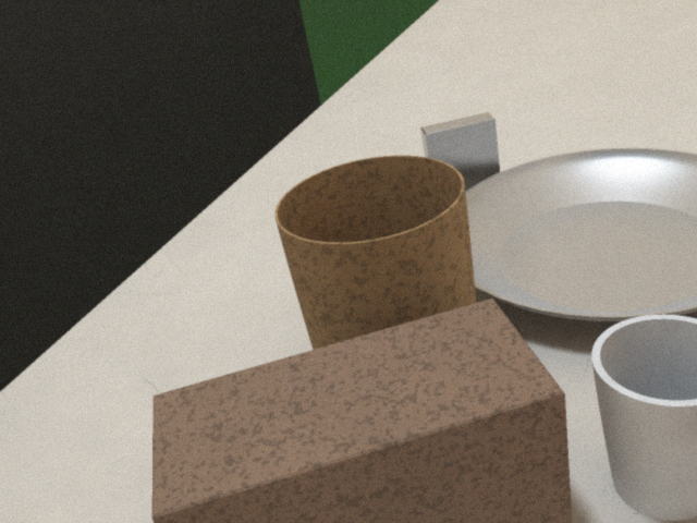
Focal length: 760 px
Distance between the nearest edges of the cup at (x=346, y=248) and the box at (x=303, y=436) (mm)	29
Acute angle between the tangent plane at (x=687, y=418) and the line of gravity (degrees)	4
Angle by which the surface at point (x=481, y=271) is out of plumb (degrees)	61
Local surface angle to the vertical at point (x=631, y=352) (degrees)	5
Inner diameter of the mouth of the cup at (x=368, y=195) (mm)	86
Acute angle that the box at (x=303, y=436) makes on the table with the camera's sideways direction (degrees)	13
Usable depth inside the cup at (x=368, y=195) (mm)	91
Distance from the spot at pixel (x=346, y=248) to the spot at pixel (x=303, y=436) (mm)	91
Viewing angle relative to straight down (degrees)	60
